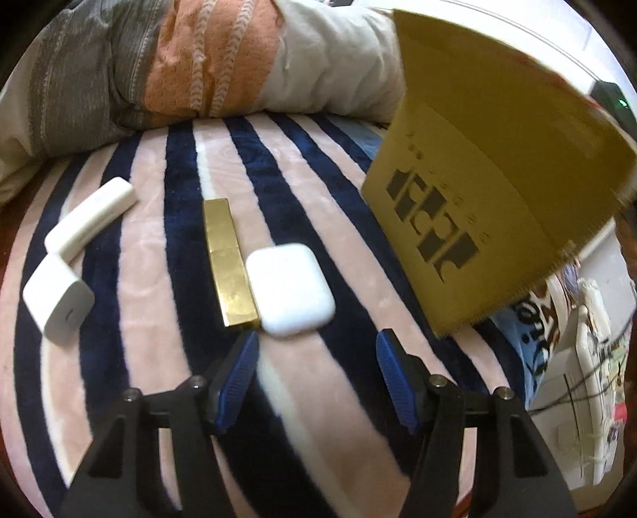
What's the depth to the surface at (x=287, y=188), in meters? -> 0.197 m
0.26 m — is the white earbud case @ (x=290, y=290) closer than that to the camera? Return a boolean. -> True
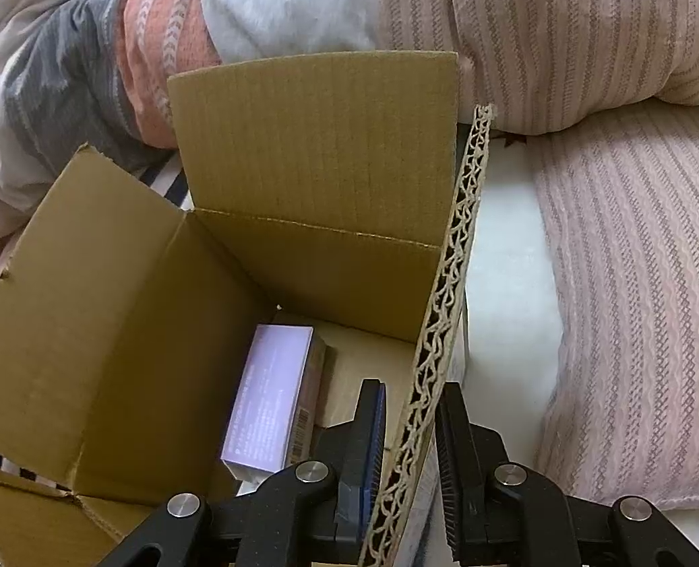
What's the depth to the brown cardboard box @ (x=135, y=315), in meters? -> 0.182 m
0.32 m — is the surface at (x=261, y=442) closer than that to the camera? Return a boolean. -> True
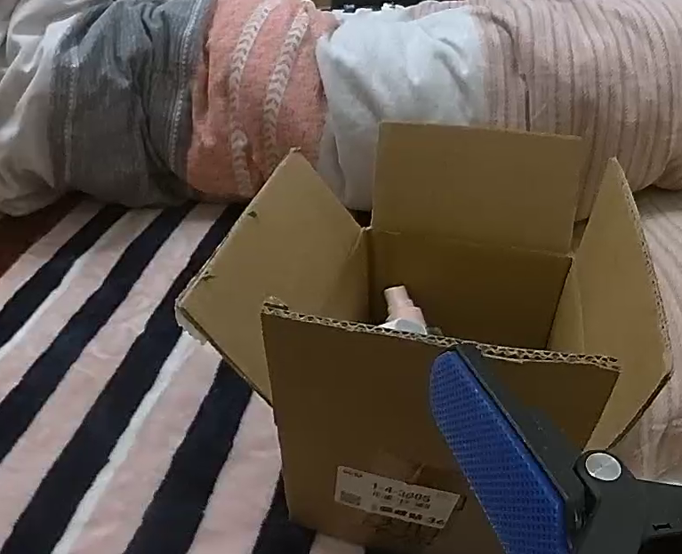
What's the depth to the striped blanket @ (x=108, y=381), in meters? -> 0.374 m
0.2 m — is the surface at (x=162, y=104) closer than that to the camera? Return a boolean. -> False
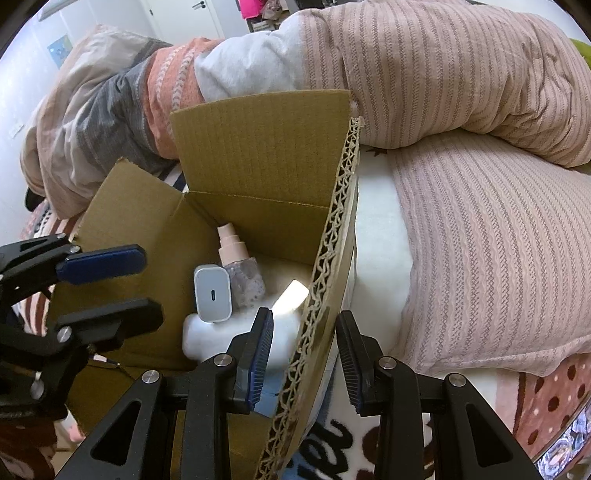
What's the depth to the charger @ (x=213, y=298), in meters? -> 0.172 m
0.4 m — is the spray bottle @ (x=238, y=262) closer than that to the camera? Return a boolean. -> True
